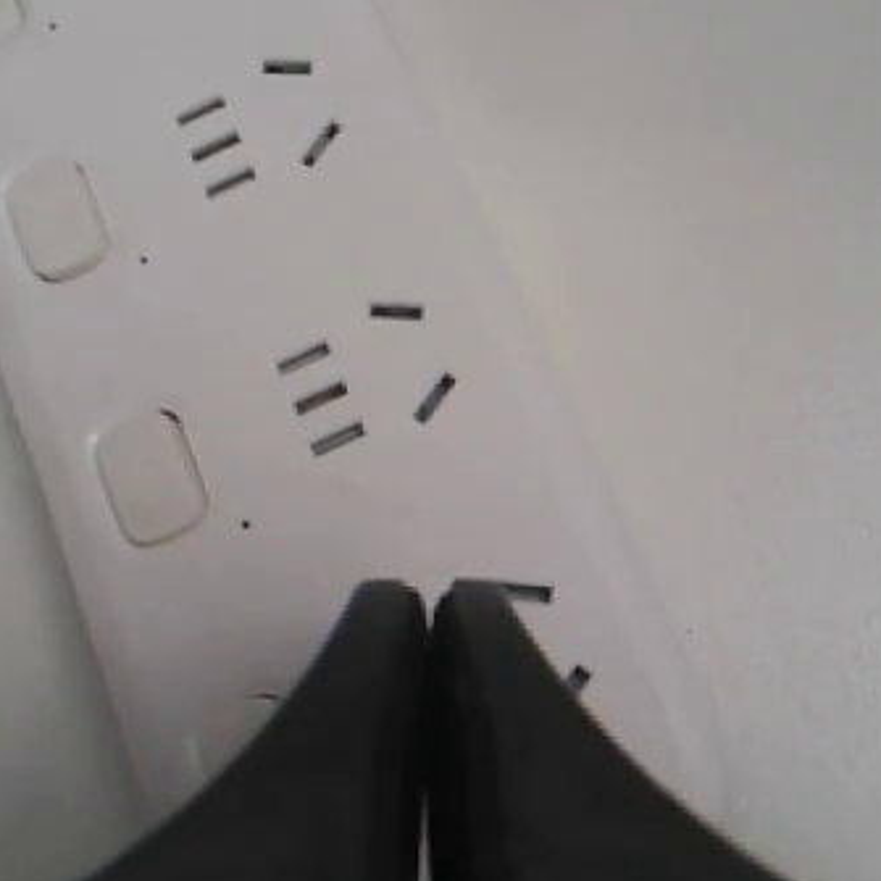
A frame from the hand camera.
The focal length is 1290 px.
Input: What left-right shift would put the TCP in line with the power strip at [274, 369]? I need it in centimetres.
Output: Left 2.0 centimetres.
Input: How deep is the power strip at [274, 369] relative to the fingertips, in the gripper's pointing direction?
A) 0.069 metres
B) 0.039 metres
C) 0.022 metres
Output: A
